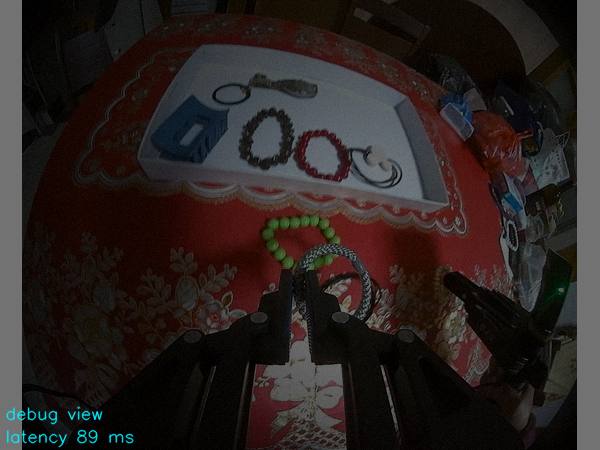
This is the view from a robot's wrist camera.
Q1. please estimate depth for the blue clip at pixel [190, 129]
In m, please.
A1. Estimated at 0.182 m.

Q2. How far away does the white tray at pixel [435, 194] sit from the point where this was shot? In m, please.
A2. 0.239 m, roughly.

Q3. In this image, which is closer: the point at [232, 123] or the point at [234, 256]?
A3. It's the point at [234, 256].

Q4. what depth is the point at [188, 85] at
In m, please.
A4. Estimated at 0.194 m.

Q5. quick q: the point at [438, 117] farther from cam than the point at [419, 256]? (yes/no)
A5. Yes.

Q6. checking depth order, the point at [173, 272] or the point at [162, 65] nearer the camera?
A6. I'd say the point at [173, 272].

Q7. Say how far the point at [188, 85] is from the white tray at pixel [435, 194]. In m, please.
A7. Around 0.345 m, point to point.

